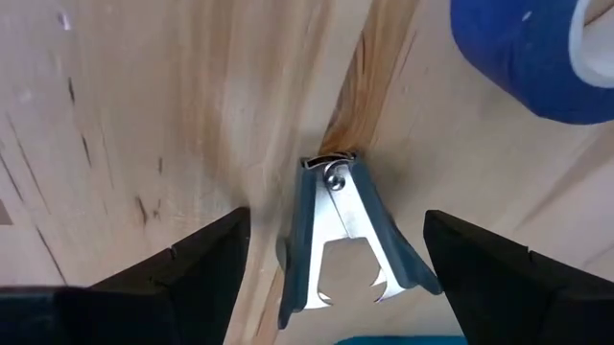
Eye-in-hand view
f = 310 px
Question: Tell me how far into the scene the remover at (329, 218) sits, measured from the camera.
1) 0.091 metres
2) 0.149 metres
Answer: 1

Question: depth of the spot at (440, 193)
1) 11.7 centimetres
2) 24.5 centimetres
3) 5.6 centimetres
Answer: 1

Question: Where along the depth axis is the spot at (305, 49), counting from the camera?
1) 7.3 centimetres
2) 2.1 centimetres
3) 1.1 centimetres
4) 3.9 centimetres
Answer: 1

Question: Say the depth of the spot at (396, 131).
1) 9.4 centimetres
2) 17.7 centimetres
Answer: 1

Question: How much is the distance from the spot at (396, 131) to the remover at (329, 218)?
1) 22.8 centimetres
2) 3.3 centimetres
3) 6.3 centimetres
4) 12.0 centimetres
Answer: 2

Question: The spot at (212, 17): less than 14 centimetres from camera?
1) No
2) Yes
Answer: 2

